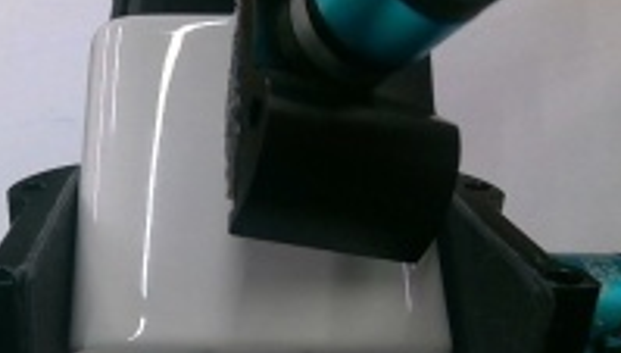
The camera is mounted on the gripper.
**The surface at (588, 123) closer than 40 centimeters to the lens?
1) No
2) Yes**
2

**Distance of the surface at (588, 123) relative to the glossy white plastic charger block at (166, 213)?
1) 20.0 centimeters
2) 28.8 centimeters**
1

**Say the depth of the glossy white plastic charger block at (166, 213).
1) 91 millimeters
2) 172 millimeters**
1

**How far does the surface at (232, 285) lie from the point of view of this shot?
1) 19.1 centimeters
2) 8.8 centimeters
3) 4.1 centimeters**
2

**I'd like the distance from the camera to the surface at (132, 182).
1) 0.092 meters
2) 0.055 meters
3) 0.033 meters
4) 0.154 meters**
1

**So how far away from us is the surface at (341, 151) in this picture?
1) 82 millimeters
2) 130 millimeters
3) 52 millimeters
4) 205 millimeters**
1

